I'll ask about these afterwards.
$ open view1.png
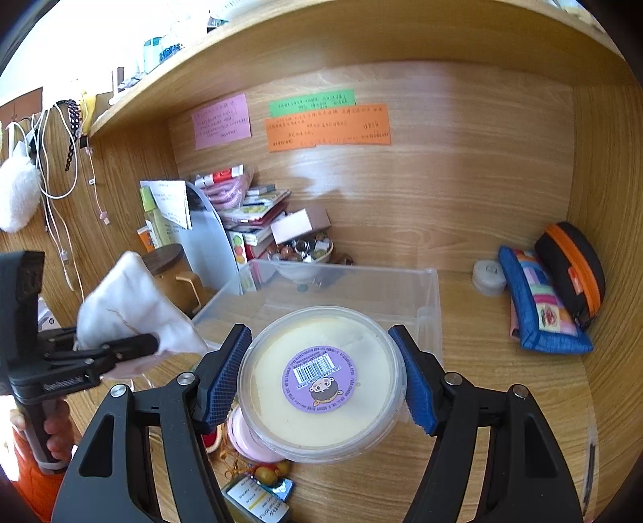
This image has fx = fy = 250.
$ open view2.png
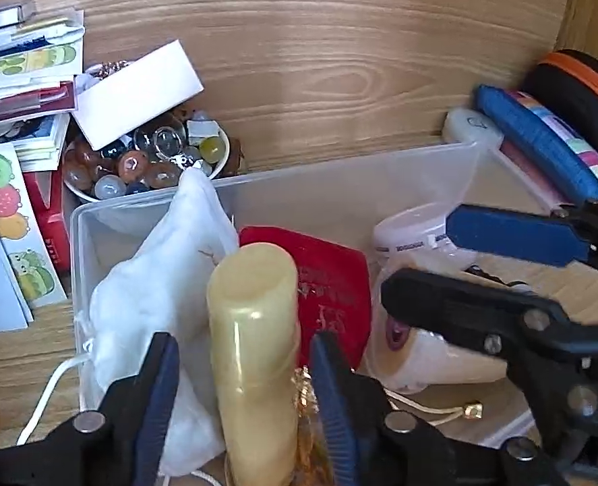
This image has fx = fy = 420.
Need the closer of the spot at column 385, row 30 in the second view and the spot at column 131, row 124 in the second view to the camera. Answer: spot at column 131, row 124 in the second view
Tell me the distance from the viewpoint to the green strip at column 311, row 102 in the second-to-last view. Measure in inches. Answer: 12.9
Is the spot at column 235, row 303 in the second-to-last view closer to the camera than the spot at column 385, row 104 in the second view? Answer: Yes
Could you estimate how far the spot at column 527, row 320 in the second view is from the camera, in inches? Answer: 3.6
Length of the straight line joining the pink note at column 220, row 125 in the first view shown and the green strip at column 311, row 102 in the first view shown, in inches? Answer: 7.6
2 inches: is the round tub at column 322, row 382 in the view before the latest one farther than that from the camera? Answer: Yes
